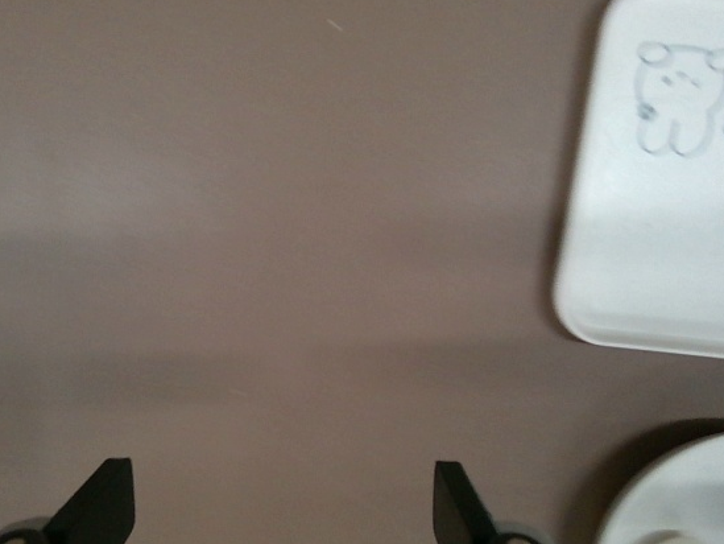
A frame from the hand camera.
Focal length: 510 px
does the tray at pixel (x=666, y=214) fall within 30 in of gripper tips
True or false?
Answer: True
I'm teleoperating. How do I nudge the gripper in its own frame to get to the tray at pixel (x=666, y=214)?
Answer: 9.0 in to the right / 3.9 in up / 6.4 in forward
